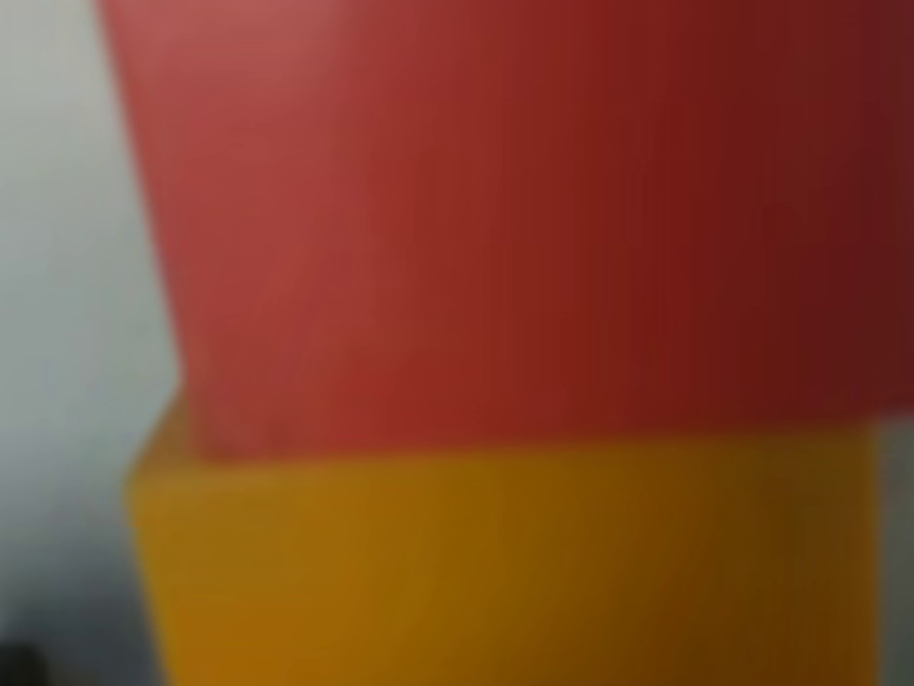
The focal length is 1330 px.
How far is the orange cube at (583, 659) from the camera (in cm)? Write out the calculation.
Actual size: about 4.7 cm
Edges: (170, 668), (875, 654)
Size in pixels = sqrt((875 - 170)^2 + (668 - 654)^2) = 705 px
Depth = focal length * actual size / size in pixels = 1330 * 4.7 / 705 = 8.9 cm
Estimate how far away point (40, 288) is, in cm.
11.3
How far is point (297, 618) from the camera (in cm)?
8.8
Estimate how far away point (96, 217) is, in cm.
11.1
